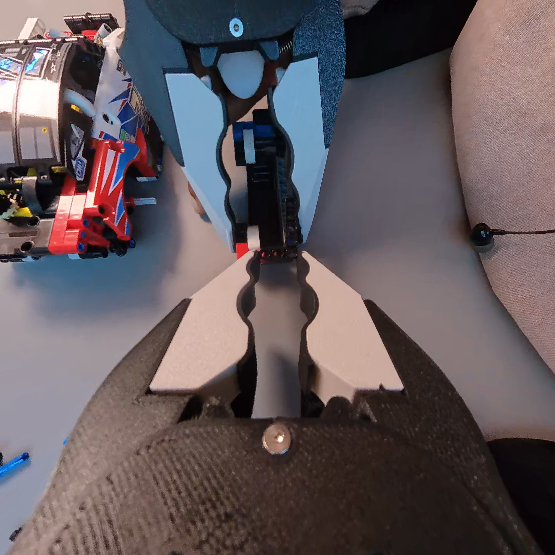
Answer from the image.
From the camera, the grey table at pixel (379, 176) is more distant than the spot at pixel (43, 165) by 0.062 m.
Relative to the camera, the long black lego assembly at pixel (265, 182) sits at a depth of 0.183 m.
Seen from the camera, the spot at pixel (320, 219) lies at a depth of 0.190 m.
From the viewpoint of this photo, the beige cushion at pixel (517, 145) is 0.151 m away.
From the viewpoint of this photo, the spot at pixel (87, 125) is 0.152 m away.
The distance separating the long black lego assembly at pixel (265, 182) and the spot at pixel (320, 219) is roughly 0.051 m.
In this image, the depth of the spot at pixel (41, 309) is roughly 0.175 m.
